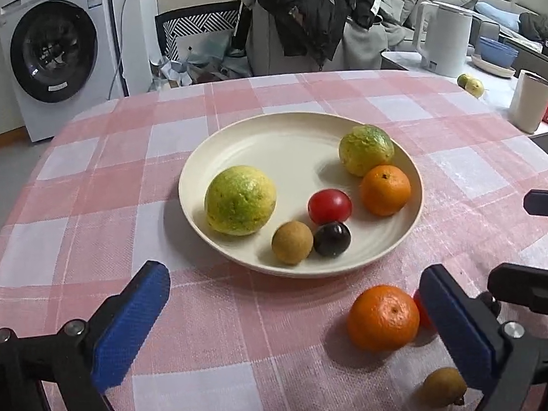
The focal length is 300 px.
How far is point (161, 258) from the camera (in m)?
0.197
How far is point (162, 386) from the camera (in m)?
0.126
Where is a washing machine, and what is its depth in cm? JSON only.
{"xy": [56, 30], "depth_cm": 94.9}
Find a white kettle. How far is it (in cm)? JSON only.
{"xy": [444, 50], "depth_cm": 75.9}
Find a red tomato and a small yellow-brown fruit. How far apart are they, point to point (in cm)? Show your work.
Red tomato: pixel (330, 204), depth ≈ 20.7 cm
Small yellow-brown fruit: pixel (292, 240), depth ≈ 18.3 cm
Gap in the image plane ≈ 3.3 cm
Depth gap = 20.7 - 18.3 = 2.4 cm
Total distance = sqrt(gap in the image plane^2 + depth gap^2) = sqrt(3.3^2 + 2.4^2) = 4.1 cm
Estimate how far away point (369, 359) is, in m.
0.145
